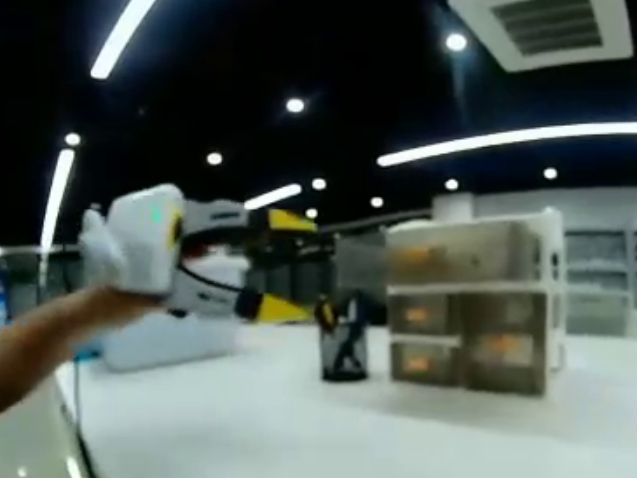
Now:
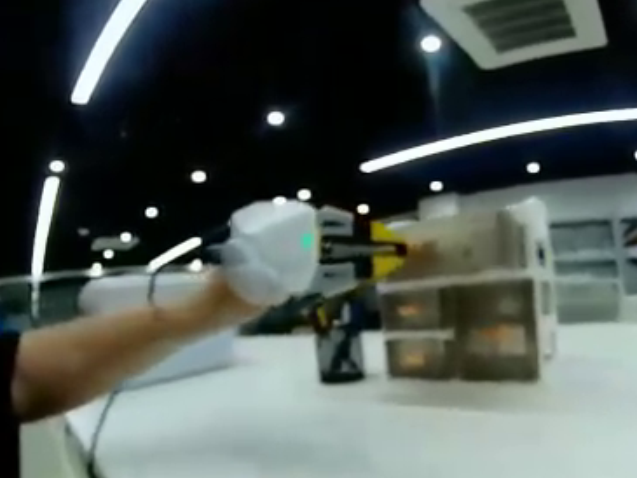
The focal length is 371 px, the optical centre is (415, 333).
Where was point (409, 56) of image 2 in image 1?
[434, 54]
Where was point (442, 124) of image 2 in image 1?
[462, 123]
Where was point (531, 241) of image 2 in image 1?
[545, 253]
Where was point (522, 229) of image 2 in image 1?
[537, 240]
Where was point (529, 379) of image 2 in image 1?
[534, 392]
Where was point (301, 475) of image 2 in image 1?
[296, 475]
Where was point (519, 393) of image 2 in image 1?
[523, 405]
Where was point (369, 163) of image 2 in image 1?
[386, 157]
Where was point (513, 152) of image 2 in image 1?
[532, 157]
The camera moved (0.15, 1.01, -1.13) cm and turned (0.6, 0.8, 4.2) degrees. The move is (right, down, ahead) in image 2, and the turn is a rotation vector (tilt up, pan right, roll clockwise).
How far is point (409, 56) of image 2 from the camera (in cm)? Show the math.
Same point in image 1: (434, 54)
Lens distortion: too large to triangulate
Depth ≈ 234.0 cm
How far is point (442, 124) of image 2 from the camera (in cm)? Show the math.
Same point in image 1: (462, 123)
Lens distortion: too large to triangulate
Depth ≈ 351.4 cm
